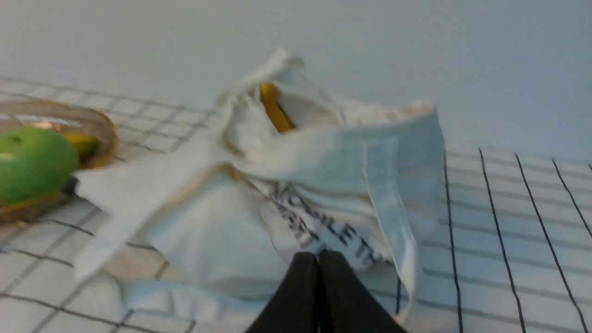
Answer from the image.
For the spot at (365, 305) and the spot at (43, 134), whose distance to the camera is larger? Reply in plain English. Between the spot at (365, 305) and the spot at (43, 134), the one lying at greater depth is the spot at (43, 134).
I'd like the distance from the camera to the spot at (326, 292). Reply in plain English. The spot at (326, 292) lies at roughly 9.5 centimetres from the camera.
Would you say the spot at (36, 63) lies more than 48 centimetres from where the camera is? yes
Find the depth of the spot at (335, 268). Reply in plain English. As far as I can tell, the spot at (335, 268) is 10.3 centimetres from the camera.
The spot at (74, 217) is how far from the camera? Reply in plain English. From the viewpoint of this photo, the spot at (74, 217) is 39.6 centimetres away.
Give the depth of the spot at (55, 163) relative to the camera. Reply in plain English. The spot at (55, 163) is at a depth of 38.4 centimetres.
